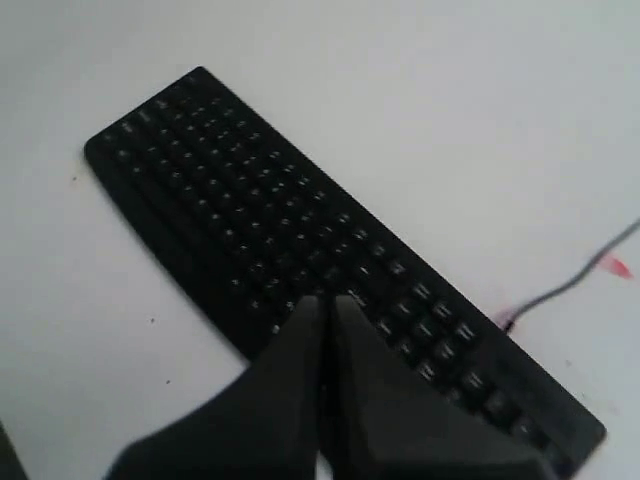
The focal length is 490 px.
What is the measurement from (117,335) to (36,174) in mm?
188

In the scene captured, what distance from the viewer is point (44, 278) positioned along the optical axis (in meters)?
0.40

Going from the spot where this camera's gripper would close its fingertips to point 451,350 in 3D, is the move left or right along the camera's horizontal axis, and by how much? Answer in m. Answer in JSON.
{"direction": "right", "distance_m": 0.086}

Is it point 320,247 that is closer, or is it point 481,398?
point 481,398

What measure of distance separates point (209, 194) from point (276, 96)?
0.13 metres

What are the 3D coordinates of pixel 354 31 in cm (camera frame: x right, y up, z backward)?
(3.7, 19.8, -51.9)

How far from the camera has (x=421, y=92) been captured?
0.47 m

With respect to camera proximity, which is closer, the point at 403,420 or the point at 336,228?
the point at 403,420

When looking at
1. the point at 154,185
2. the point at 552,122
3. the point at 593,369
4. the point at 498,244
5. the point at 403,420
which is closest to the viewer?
the point at 403,420

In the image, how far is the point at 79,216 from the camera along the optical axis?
1.414 ft

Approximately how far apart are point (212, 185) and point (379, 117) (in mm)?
167

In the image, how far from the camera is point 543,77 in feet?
1.55

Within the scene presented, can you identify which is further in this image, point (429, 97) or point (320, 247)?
point (429, 97)

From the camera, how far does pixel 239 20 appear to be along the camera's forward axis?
541 millimetres

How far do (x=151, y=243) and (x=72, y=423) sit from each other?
138 mm

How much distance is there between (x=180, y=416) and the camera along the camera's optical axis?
1.127 ft

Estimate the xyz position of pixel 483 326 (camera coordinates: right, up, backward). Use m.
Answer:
(0.111, -0.072, -0.336)

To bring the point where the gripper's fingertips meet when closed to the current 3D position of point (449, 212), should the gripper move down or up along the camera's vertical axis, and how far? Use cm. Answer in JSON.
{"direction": "up", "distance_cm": 4.0}

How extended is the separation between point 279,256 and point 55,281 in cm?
18.6

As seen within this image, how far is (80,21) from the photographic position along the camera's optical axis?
0.56 meters

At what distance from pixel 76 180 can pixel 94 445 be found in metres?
0.23

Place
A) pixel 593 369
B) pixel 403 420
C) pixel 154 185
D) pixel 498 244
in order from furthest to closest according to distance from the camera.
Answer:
pixel 154 185
pixel 498 244
pixel 593 369
pixel 403 420

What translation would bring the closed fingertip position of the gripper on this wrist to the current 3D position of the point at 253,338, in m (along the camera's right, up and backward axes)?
(-0.048, -0.050, -0.230)

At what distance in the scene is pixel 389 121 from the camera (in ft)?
1.50

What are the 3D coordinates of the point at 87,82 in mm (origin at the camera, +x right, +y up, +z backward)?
(-239, 142, -512)

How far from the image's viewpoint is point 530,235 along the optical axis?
15.44 inches

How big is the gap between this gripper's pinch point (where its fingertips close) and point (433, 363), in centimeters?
22.6
